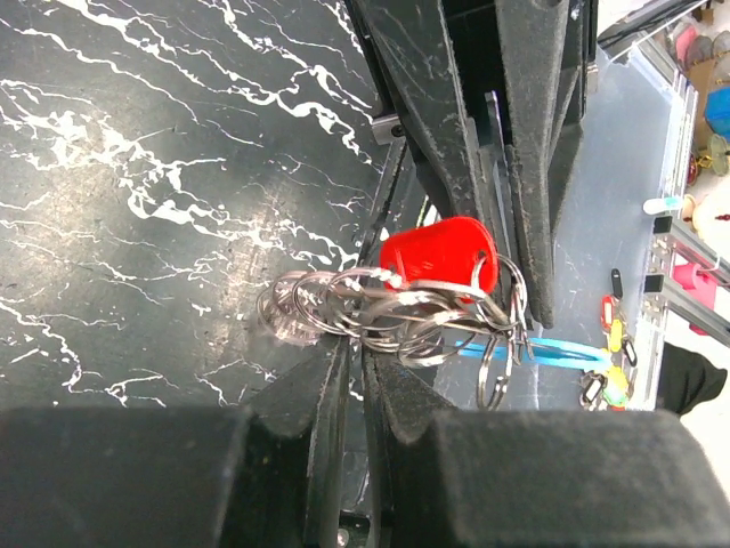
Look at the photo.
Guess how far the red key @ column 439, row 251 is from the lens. It's roughly 0.111 meters from the lens.
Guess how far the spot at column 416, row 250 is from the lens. It's roughly 0.115 meters from the lens.
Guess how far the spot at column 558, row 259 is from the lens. It's roughly 0.629 meters from the lens.
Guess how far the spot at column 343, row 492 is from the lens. It's roughly 0.444 meters from the lens.
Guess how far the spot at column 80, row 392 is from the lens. It's roughly 0.337 meters from the lens.
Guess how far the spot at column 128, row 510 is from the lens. It's roughly 0.029 meters from the lens.
